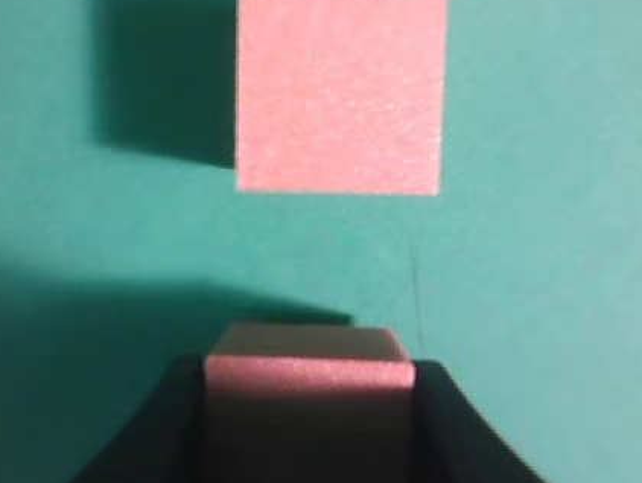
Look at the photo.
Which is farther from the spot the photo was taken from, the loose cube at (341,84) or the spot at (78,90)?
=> The spot at (78,90).
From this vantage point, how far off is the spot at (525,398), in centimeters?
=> 14.9 centimeters.
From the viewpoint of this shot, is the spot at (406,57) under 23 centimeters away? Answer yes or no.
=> Yes.
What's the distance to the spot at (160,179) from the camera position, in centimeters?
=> 13.4 centimeters.
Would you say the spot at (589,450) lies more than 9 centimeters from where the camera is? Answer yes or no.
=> Yes.
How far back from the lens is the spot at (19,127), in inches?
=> 5.1 inches.
